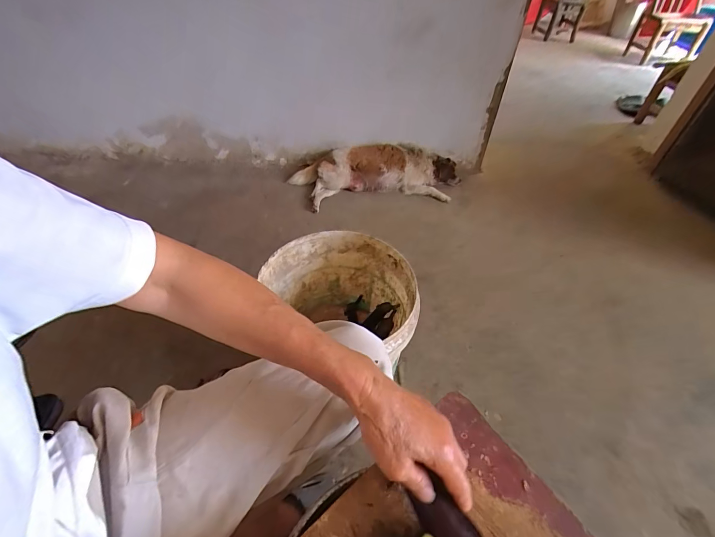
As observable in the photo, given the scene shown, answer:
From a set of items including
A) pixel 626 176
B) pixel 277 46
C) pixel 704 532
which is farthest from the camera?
pixel 626 176

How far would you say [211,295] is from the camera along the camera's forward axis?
0.988ft

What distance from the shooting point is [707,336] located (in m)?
0.934

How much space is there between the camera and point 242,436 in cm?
38.9

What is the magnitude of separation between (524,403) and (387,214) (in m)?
0.711

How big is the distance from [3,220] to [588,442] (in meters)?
0.989

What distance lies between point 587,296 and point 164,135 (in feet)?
5.054

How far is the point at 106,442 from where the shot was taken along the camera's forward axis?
37.4 centimetres

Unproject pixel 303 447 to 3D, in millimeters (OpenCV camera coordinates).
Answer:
(-63, 208, 405)

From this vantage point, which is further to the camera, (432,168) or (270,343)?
(432,168)

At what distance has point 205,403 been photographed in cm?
41.3

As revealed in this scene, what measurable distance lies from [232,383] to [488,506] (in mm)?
313

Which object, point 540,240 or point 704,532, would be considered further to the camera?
point 540,240

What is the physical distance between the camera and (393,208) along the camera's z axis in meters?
1.253

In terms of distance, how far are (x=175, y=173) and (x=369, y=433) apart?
4.739 ft

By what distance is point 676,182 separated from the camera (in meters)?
1.390

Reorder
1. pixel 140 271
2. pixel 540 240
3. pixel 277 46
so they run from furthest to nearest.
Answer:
pixel 540 240 > pixel 277 46 > pixel 140 271

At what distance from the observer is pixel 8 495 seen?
0.768ft

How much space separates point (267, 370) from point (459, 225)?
100.0 centimetres

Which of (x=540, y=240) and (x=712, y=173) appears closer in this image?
(x=540, y=240)

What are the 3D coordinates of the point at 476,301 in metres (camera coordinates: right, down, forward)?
(0.347, 0.097, 1.017)

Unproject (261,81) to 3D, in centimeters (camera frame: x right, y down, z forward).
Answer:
(-28.3, -54.9, 102.4)

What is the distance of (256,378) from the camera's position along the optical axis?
41.1 centimetres
